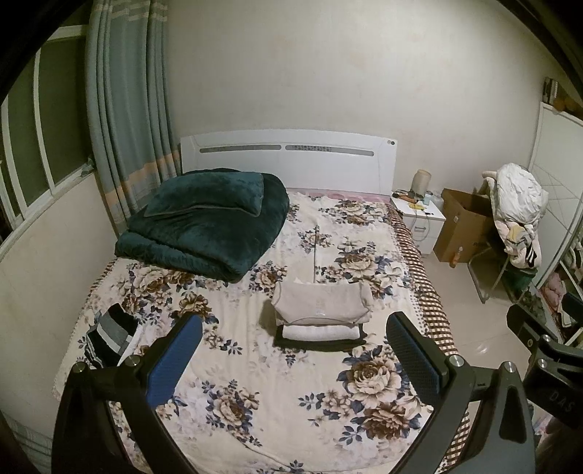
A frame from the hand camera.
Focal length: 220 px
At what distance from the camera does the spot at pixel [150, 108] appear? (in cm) 119.7 cm
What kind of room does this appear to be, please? It appears to be a bedroom with pale walls and a window on the left.
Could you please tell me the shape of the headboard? The headboard is a wide, low rectangle.
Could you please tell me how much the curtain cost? Sorry, the photo can't show its price.
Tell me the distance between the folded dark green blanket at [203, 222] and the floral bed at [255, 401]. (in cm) 82.2 cm
